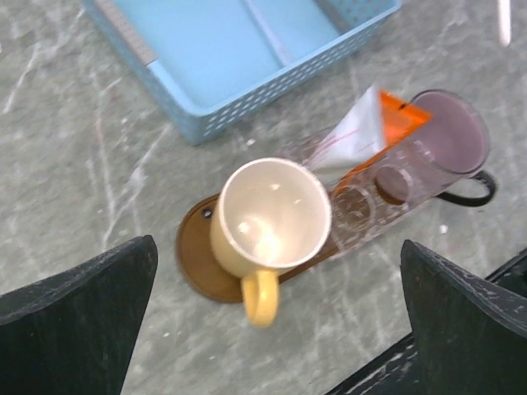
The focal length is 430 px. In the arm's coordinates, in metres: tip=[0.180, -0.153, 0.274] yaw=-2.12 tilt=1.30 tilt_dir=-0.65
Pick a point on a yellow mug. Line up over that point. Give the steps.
Yellow mug: at (269, 226)
Spot straight below the gripper: (188, 327)
Gap right in the image ≈ 0.059 m
Gap up in the image ≈ 0.087 m
Image right, in the arm's axes = (cos(yaw), sin(yaw)) = (cos(-2.12), sin(-2.12)) = (-0.522, -0.853)
Image up, in the arm's axes = (-sin(yaw), cos(yaw)) = (0.853, -0.522)
Move = gap right · image right + gap up · image up = 0.059 · (-0.522, -0.853) + 0.087 · (0.853, -0.522) = (0.043, -0.096) m
New position = tip + move = (0.180, -0.153) + (0.043, -0.096) = (0.223, -0.249) m
Distance to move = √(0.043² + (-0.096)²) = 0.105 m
Already lined up (within 0.02 m)? 0.105 ≥ 0.02, so no
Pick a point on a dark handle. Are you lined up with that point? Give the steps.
Dark handle: at (483, 178)
Spot straight below the gripper: (188, 327)
Gap right in the image ≈ 0.248 m
Gap up in the image ≈ 0.135 m
Image right, in the arm's axes = (cos(yaw), sin(yaw)) = (cos(-2.12), sin(-2.12)) = (-0.522, -0.853)
Image up, in the arm's axes = (-sin(yaw), cos(yaw)) = (0.853, -0.522)
Move = gap right · image right + gap up · image up = 0.248 · (-0.522, -0.853) + 0.135 · (0.853, -0.522) = (-0.014, -0.282) m
New position = tip + move = (0.180, -0.153) + (-0.014, -0.282) = (0.166, -0.435) m
Distance to move = √((-0.014)² + (-0.282)²) = 0.282 m
Lined up (within 0.02 m)? 0.282 ≥ 0.02, so no
